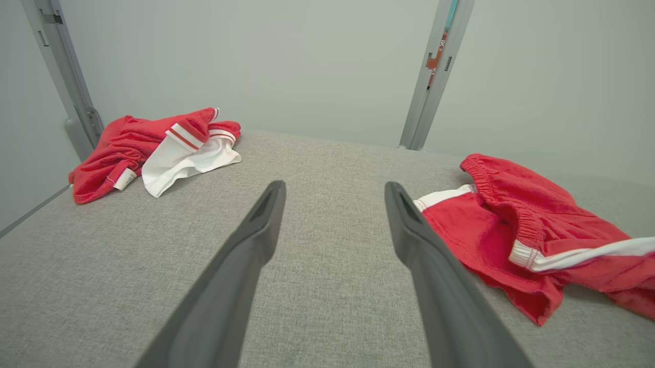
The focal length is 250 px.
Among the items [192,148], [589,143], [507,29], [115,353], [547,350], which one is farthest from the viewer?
[589,143]

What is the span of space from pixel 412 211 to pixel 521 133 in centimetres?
82.1

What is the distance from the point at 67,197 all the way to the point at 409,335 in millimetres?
380

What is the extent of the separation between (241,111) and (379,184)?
0.55m

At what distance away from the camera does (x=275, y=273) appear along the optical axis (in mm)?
208

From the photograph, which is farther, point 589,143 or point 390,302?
point 589,143

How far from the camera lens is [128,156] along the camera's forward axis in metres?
0.29

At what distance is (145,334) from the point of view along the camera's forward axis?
0.536ft

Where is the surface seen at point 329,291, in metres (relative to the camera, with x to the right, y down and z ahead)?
(0.002, 0.092, 0.199)

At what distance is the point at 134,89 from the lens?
718 millimetres

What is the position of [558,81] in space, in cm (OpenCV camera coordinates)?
(59.8, -24.6, 62.3)

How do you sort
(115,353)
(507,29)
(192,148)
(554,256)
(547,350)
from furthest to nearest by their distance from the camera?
(507,29) > (192,148) > (554,256) > (547,350) > (115,353)

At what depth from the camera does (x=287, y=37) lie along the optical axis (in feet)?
2.03

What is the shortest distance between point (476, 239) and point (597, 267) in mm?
93

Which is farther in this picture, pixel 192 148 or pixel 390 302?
pixel 192 148

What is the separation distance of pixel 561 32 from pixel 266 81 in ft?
2.41

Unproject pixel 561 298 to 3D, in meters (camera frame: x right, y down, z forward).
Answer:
(0.202, 0.106, 0.207)

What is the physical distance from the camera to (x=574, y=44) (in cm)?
57.7

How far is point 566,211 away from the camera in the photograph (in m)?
0.25

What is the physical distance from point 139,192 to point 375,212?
0.27 m

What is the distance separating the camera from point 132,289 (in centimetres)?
18.7

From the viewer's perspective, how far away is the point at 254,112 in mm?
730

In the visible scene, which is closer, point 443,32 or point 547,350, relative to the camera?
point 547,350
